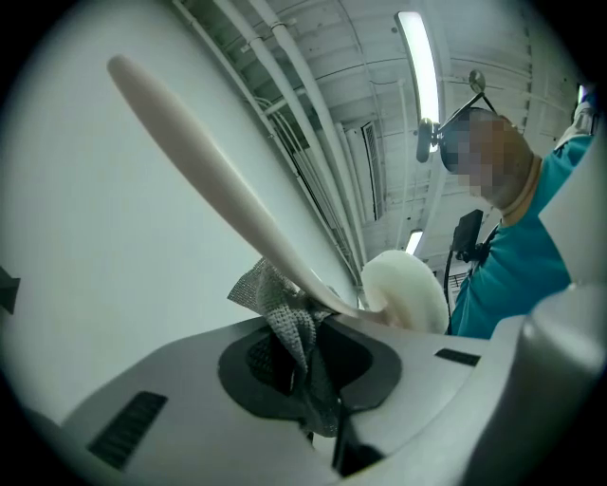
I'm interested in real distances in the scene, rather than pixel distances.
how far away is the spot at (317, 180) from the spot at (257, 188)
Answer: 82 cm
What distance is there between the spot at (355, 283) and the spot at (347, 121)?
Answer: 392 cm
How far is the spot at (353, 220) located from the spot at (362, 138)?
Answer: 102 cm
